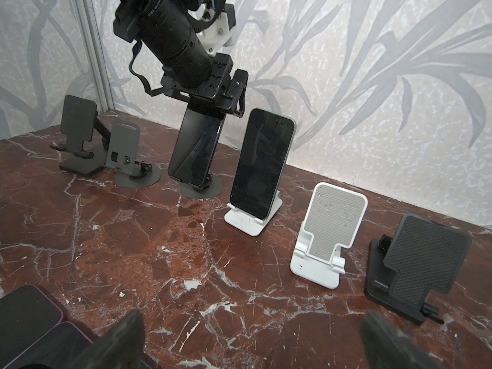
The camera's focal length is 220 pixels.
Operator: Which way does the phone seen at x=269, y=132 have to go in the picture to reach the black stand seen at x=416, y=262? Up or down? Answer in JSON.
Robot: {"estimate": "down"}
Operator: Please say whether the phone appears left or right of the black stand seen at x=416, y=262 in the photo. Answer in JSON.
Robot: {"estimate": "left"}
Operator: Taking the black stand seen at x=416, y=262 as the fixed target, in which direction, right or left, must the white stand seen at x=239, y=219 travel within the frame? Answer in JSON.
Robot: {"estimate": "right"}
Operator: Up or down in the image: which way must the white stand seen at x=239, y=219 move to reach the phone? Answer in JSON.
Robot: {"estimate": "up"}
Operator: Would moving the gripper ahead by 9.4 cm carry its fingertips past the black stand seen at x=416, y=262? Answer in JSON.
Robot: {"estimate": false}
